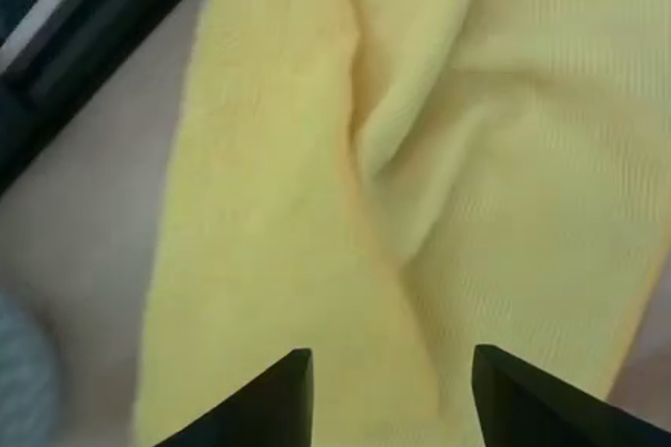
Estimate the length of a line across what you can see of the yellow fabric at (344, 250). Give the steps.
Actual size ≈ 17.3 cm
Opposite edges: (163, 222), (644, 298)
Apparent size = sqrt((644 - 163)^2 + (298 - 222)^2) = 487 px
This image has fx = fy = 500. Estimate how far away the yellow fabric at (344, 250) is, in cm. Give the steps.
Depth = focal length * actual size / apparent size = 500 * 17.3 / 487 = 17.8 cm
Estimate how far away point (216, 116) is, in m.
0.181
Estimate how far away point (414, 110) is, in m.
0.152
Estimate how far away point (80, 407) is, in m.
0.233
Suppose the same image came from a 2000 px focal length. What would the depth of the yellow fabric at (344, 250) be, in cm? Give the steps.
Depth = focal length * actual size / apparent size = 2000 * 17.3 / 487 = 71.0 cm
